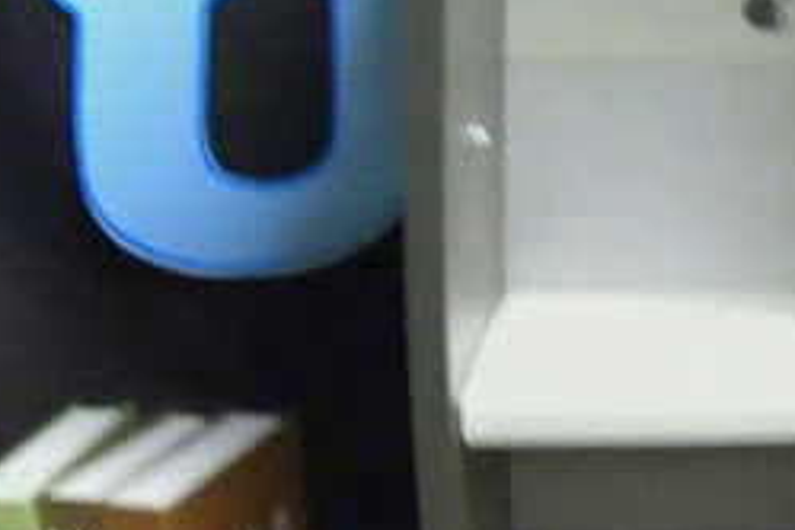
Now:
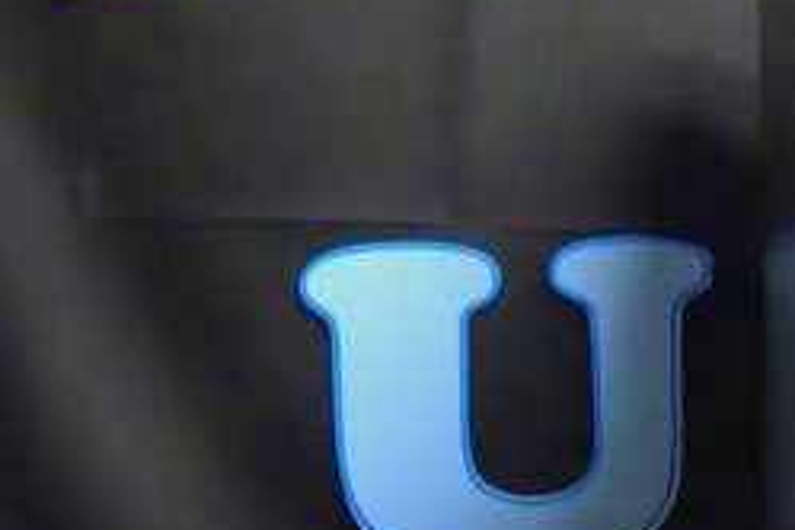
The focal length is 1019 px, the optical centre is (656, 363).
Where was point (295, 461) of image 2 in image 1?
[36, 155]
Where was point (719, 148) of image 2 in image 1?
out of view
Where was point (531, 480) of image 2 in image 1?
[267, 164]
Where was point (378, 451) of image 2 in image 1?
[116, 140]
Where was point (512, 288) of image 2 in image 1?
out of view
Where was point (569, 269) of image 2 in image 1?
out of view
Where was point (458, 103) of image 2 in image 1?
out of view
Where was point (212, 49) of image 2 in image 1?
out of view
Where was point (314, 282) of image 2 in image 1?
out of view
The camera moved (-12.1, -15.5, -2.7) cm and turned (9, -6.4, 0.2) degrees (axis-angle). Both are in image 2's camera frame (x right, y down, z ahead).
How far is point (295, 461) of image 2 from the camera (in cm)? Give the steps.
Match in image 1: (36, 155)
Lens distortion: too large to triangulate
Depth ~ 79.3 cm
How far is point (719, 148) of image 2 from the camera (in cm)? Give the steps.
Match in image 1: out of view, so can't triangulate
Depth ~ 81.9 cm
